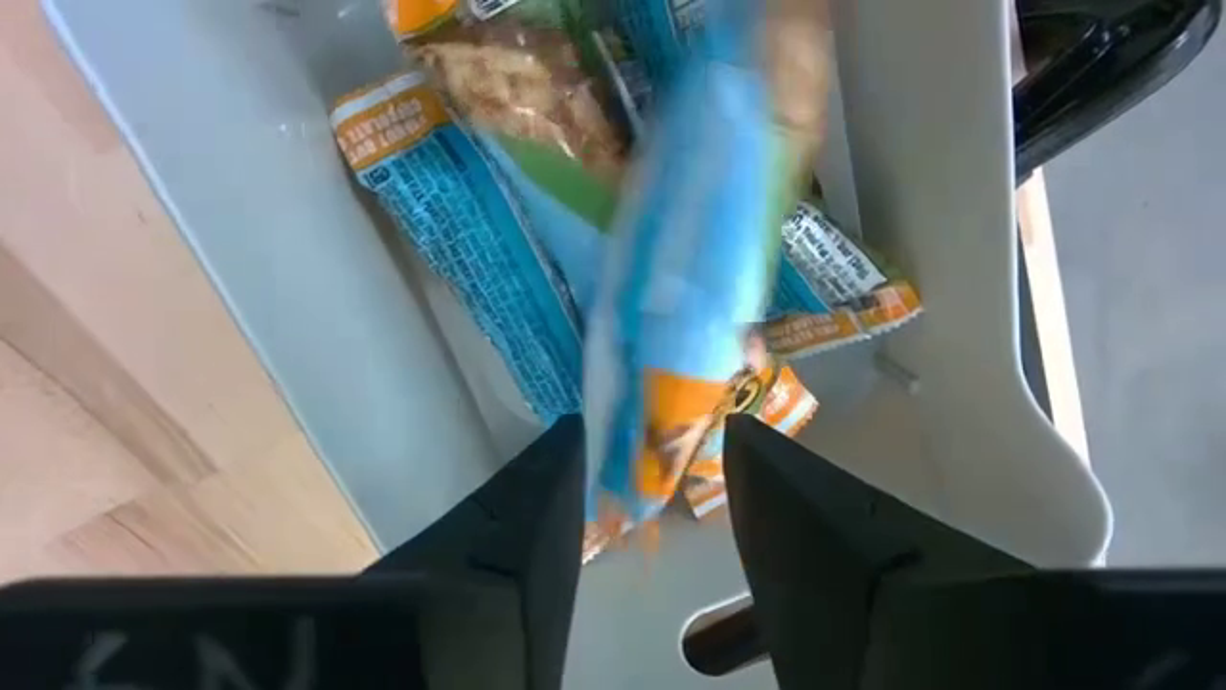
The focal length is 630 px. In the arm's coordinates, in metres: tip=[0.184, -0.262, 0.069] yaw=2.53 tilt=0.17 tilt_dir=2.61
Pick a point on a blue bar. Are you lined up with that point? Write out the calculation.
Blue bar: pixel (681, 288)
Where the gripper would land: (647, 403)
Error right in the image ~ 0.006 m
Error up in the image ~ 0.023 m
Image right, in the arm's axes = (cos(yaw), sin(yaw)) = (cos(2.53), sin(2.53)) = (-0.819, 0.574)
Image up, in the arm's axes = (-sin(yaw), cos(yaw)) = (-0.574, -0.819)
Move = error right * image right + error up * image up = 0.006 * (-0.819, 0.574) + 0.023 * (-0.574, -0.819) = (-0.018, -0.015) m
Goal = tip + move = (0.184, -0.262) + (-0.018, -0.015) = (0.166, -0.277) m
Length of the move = sqrt((-0.018)**2 + (-0.015)**2) = 0.023 m
Lined up (within 0.02 m)? 0.023 >= 0.02, so no
